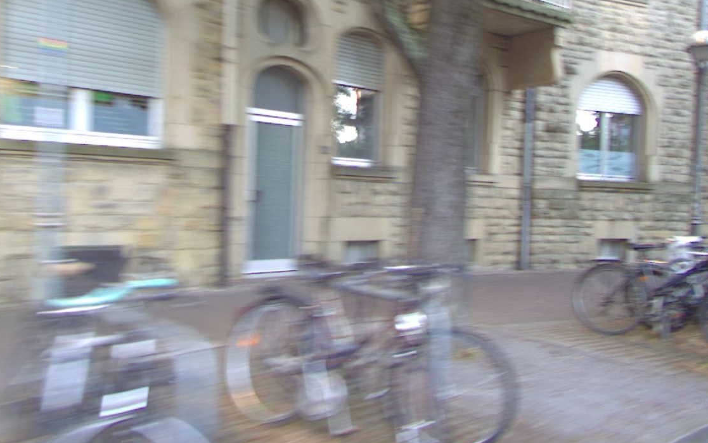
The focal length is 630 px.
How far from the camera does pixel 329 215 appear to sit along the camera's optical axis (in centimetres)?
930

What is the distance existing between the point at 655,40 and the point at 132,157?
10826 mm

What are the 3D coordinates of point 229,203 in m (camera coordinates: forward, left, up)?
(7.85, 1.59, 0.22)

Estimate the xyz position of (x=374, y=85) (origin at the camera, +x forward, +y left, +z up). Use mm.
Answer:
(10113, -304, 2085)

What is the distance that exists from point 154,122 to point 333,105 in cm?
283

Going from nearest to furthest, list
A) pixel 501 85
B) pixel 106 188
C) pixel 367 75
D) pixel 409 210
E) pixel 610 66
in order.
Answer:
pixel 409 210 < pixel 106 188 < pixel 367 75 < pixel 501 85 < pixel 610 66

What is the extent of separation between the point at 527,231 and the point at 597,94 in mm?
3084

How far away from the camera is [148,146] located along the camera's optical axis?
705 cm

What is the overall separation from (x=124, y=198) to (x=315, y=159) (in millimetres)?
3117

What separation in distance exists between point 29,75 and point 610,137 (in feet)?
35.6

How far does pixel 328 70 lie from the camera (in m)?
9.14

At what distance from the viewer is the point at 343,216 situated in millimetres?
9478

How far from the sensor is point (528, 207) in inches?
474

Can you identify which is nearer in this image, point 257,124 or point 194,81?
point 194,81

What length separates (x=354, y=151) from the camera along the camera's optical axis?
1056 cm

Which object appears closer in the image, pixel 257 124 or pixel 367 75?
pixel 257 124

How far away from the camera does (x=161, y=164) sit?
23.9ft

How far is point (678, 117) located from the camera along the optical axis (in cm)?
1369

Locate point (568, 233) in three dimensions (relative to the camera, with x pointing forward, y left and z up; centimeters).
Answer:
(1240, -390, -21)

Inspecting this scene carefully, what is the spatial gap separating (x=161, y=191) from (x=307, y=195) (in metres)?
2.59

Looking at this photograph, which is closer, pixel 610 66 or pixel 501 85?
pixel 501 85

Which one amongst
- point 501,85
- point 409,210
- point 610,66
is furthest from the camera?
point 610,66

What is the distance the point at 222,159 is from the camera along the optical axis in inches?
310
